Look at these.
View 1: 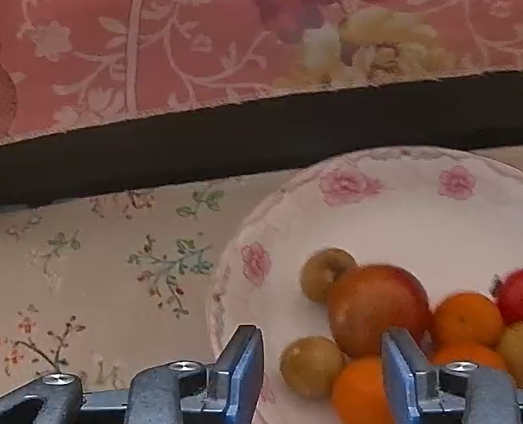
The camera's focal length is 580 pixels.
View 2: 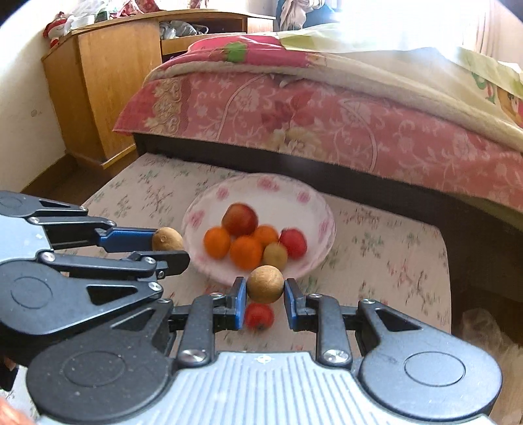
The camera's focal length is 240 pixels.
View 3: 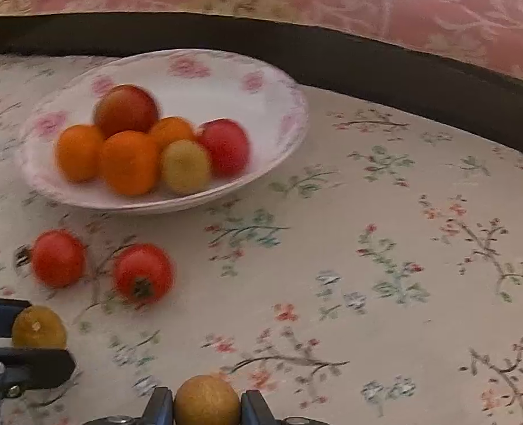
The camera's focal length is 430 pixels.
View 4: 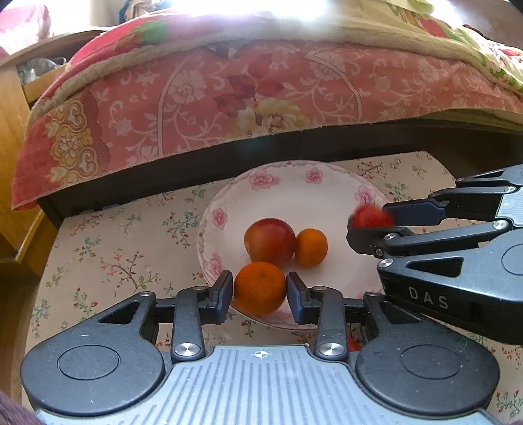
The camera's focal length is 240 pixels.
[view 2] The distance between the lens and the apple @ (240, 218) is 27.5 centimeters.
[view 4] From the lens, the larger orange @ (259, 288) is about 13.4 centimeters away.
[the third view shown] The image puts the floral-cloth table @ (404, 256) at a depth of 22.1 centimeters.
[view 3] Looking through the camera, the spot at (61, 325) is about 17.1 centimeters away.
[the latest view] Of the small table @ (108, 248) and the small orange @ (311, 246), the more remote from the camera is the small table.
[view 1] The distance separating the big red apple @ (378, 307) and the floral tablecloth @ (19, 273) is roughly 20.4 centimeters.
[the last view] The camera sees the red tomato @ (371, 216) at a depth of 15.7 centimeters.
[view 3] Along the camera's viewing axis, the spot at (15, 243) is 22.2 centimeters out.
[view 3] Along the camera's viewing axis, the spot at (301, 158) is 27.8 centimeters out.
